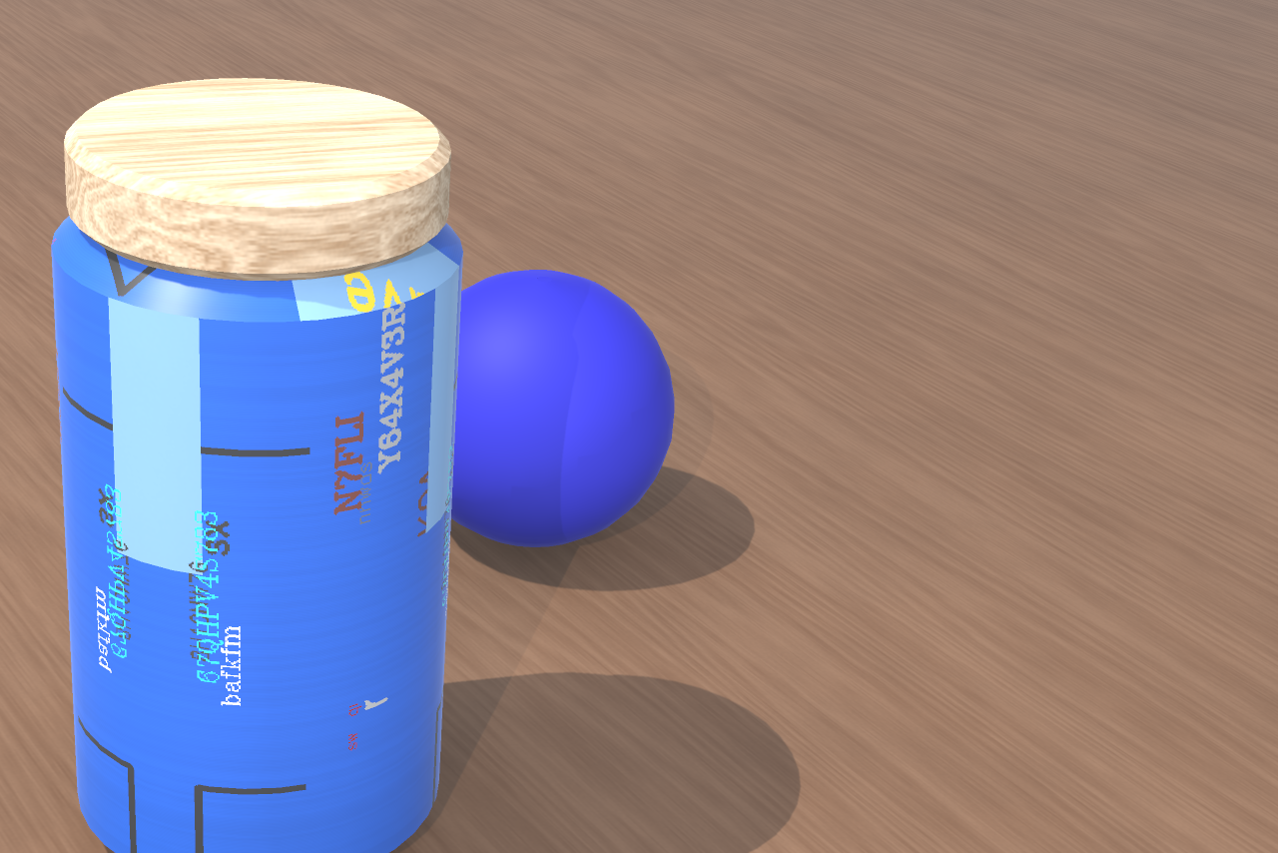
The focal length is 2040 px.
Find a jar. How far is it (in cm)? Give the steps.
Pixel: (257, 463)
Endpoints: (62, 465), (452, 465)
Apparent size = 452 - 62 = 390 px
True size ≈ 6.6 cm
Depth = focal length × true size / apparent size = 2040 × 6.6 / 390 = 34.5 cm
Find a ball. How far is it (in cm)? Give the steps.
Pixel: (554, 409)
Endpoints: (558, 545), (571, 274)
Apparent size = √((571 - 558)² + (545 - 274)²) = 271 px
True size ≈ 6.4 cm
Depth = focal length × true size / apparent size = 2040 × 6.4 / 271 = 48.2 cm
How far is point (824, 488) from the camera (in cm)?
54.0
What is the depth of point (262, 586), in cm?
33.9
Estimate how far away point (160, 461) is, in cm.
33.1
